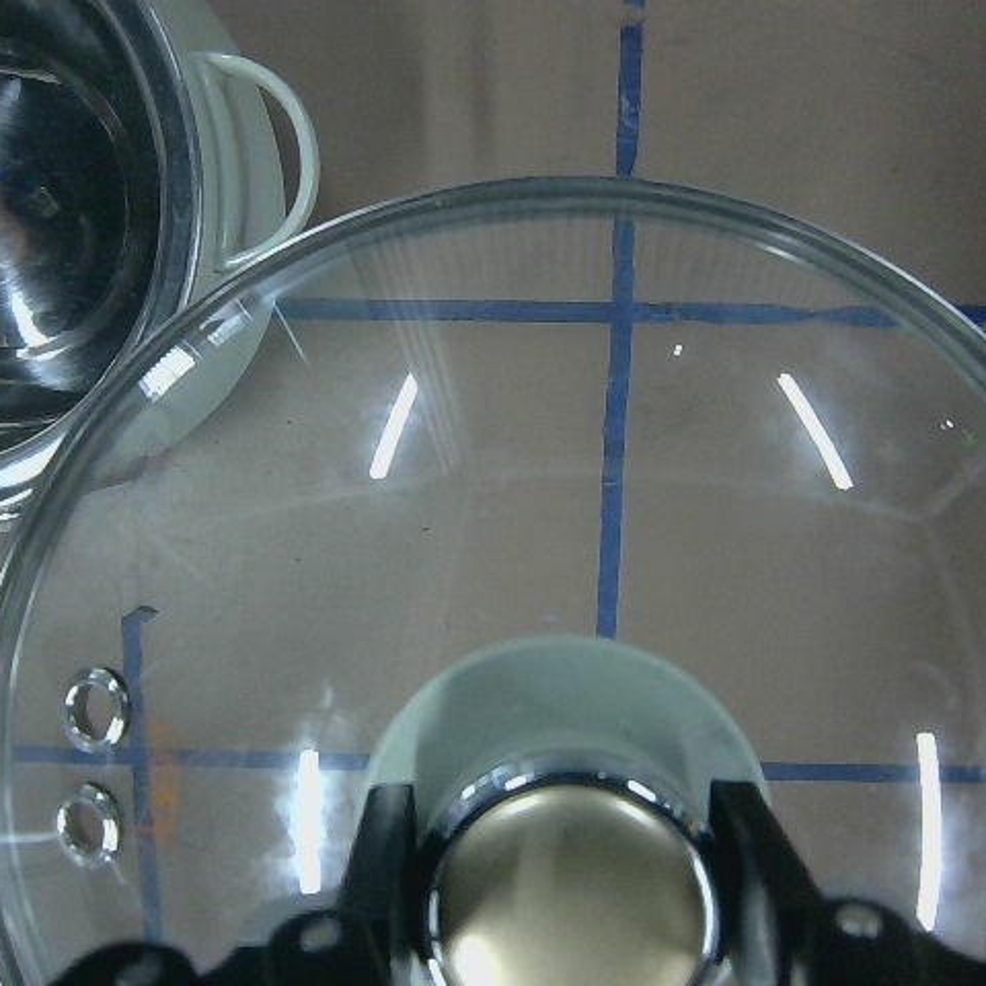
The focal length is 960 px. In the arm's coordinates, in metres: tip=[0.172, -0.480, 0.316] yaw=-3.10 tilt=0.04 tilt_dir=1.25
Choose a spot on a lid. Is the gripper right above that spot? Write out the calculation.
Lid: at (541, 411)
Going straight down, the gripper lands at: (559, 836)
Offset right in the image ≈ 0.009 m
Offset up in the image ≈ 0.051 m
Image right, in the arm's axes = (cos(yaw), sin(yaw)) = (cos(-3.10), sin(-3.10)) = (-0.999, -0.042)
Image up, in the arm's axes = (-sin(yaw), cos(yaw)) = (0.042, -0.999)
Move = offset right · image right + offset up · image up = 0.009 · (-0.999, -0.042) + 0.051 · (0.042, -0.999) = (-0.007, -0.051) m
New position = tip + move = (0.172, -0.480) + (-0.007, -0.051) = (0.165, -0.531) m
Length of the move = √((-0.007)² + (-0.051)²) = 0.051 m
Lined up (within 0.02 m)? 0.051 ≥ 0.02, so no
